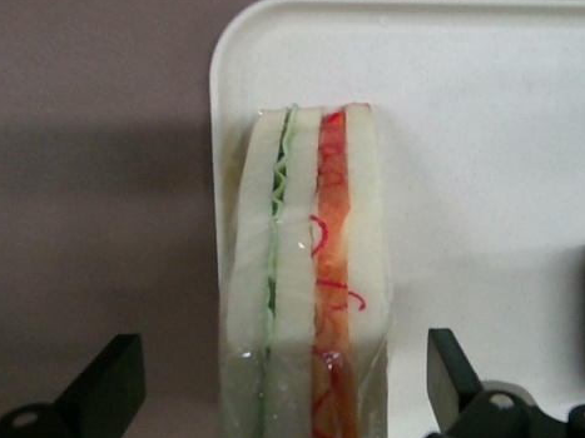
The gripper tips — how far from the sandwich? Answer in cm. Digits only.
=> 3.6
